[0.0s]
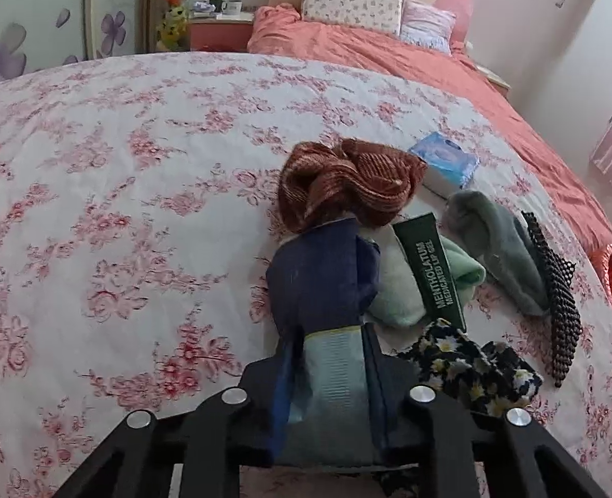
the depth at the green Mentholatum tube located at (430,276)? 15.6 cm
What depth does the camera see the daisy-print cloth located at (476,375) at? 9.9 cm
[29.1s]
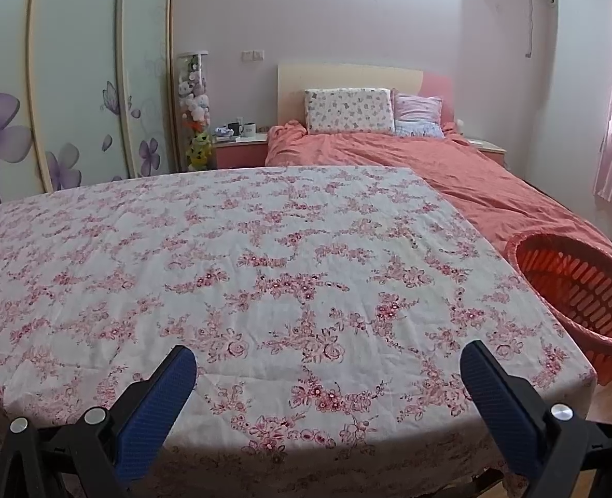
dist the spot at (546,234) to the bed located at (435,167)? 130.7 cm
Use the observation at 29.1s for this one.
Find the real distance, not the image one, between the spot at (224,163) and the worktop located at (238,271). 210.3 cm
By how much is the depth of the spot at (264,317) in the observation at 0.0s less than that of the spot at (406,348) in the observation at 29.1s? 9.5 cm
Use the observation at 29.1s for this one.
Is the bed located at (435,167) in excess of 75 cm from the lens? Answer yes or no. yes
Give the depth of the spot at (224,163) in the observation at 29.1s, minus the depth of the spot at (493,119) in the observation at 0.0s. 110.0 cm
